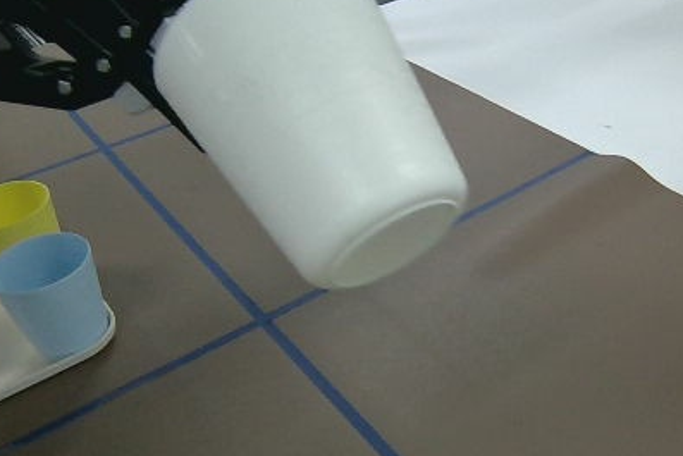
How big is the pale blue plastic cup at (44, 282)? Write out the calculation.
True size: about 10.2 cm
Edges: (30, 238), (69, 355)
Apparent size = sqrt((69 - 30)^2 + (355 - 238)^2) = 123 px
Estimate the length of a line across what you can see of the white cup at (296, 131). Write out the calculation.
True size: about 7.9 cm
Edges: (229, 181), (400, 55)
Apparent size = sqrt((400 - 229)^2 + (181 - 55)^2) = 212 px
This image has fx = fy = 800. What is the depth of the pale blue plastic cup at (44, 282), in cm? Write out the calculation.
Distance from the camera = focal length * true size / apparent size = 800 * 10.2 / 123 = 66.3 cm
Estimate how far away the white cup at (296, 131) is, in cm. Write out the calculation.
Distance from the camera = focal length * true size / apparent size = 800 * 7.9 / 212 = 29.8 cm
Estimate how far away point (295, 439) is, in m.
0.567
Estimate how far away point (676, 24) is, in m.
1.386
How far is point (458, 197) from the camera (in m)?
0.294
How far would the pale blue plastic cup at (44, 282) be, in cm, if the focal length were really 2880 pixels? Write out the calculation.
Distance from the camera = focal length * true size / apparent size = 2880 * 10.2 / 123 = 238.8 cm
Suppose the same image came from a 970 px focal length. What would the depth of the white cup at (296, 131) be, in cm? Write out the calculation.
Distance from the camera = focal length * true size / apparent size = 970 * 7.9 / 212 = 36.1 cm
